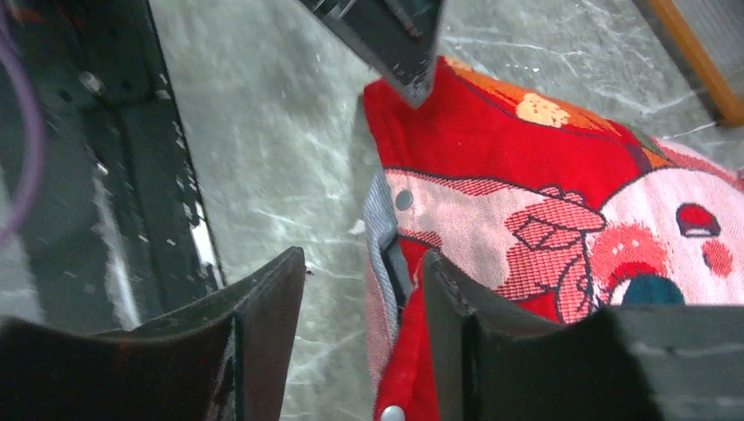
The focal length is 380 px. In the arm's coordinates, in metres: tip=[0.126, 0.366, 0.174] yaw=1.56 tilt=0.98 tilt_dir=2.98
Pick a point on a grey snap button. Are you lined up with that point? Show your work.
Grey snap button: at (404, 201)
Where the gripper would land if lowered straight down: (326, 250)
Gap right in the picture ≈ 0.045 m
Gap up in the picture ≈ 0.034 m
Picture right, in the arm's axes = (cos(yaw), sin(yaw)) = (cos(1.56), sin(1.56)) = (0.011, 1.000)
Picture up, in the arm's axes = (-sin(yaw), cos(yaw)) = (-1.000, 0.011)
Move = gap right × picture right + gap up × picture up = 0.045 × (0.011, 1.000) + 0.034 × (-1.000, 0.011) = (-0.034, 0.045) m
New position = tip + move = (0.126, 0.366) + (-0.034, 0.045) = (0.092, 0.411) m
Length of the move = √((-0.034)² + 0.045²) = 0.056 m
Lined up (within 0.02 m)? 0.056 ≥ 0.02, so no
